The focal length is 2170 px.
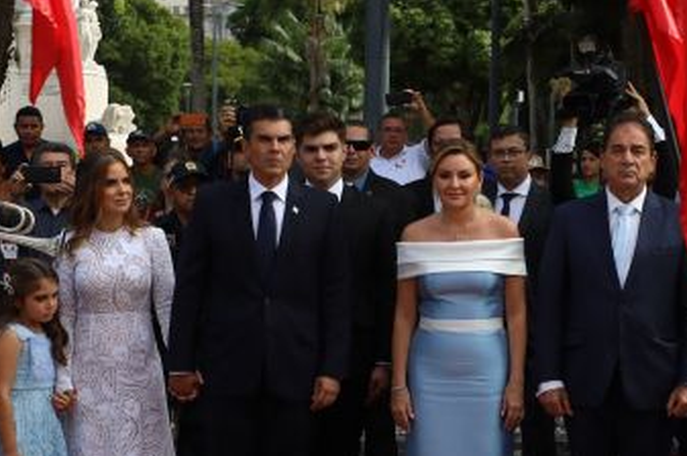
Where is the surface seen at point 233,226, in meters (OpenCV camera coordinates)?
(-0.44, 0.00, 8.73)

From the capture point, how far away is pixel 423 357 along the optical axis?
8825 mm

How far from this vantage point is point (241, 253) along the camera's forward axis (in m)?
8.71

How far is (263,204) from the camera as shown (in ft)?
28.7

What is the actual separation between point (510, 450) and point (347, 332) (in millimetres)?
828

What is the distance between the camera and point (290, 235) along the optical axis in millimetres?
8703

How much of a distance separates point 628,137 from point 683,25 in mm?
3786

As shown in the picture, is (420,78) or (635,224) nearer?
(635,224)

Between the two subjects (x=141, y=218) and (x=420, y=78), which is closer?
(x=141, y=218)

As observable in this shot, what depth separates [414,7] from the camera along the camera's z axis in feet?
230

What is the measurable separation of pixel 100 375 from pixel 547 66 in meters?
37.7

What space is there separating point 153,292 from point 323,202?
2.85ft

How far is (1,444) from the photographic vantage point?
28.0 ft

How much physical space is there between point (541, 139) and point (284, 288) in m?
60.6

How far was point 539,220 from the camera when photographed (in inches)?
419

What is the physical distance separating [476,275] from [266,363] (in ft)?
3.01

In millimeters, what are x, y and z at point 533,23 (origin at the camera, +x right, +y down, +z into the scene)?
(4280, -4620, 49021)

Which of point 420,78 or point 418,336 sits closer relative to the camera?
point 418,336

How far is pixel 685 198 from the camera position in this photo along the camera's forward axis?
5.30 metres

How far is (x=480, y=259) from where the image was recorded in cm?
875

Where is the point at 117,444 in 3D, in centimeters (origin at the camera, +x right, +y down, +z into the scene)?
(-92, 89, 887)
